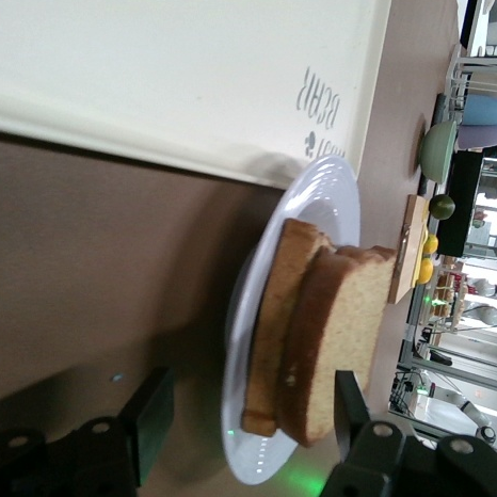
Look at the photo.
(1) Vertical misalignment, gripper frame, to the bread at (301, 241): how much and which way? (in meters) Leave out the unit. Count up as positive.
Solution: 0.060
(2) remaining gripper advance to the bread at (301, 241)? (in meters) Leave out the unit.
Solution: 0.047
(3) How far do the arm's fingertips sit from the plate at (322, 197)? (in meters) Leave out the unit.
Solution: 0.142
